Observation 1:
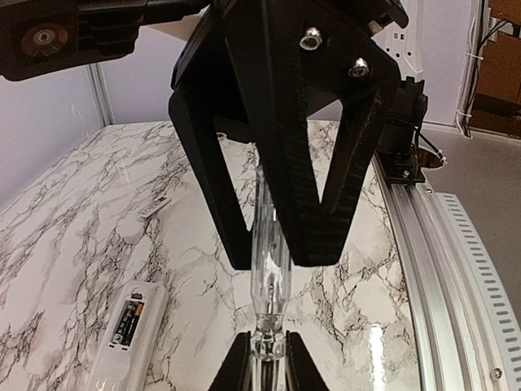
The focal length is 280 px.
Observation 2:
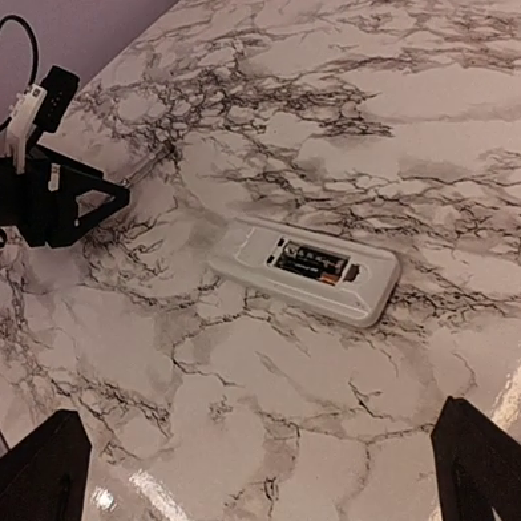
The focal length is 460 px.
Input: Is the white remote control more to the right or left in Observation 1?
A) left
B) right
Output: A
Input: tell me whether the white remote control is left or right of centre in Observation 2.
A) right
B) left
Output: A
